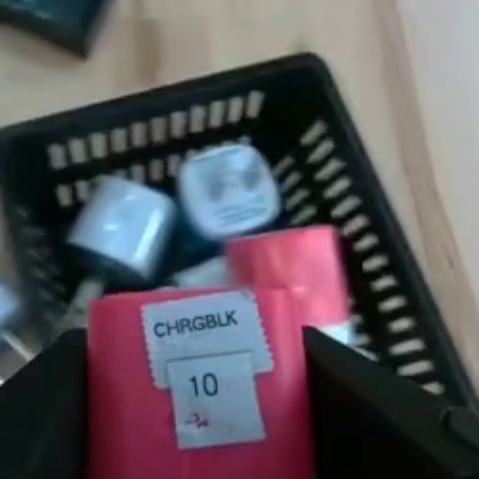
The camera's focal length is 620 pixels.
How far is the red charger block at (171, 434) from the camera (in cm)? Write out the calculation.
Physical size ≈ 3.1 cm
Edges: (89, 437), (309, 430)
Apparent size = √((309 - 89)² + (437 - 430)²) = 220 px
Distance = focal length × physical size / apparent size = 620 × 3.1 / 220 = 8.7 cm
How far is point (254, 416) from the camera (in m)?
0.09
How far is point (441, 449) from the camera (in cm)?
6.3
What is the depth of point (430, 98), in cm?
26.4
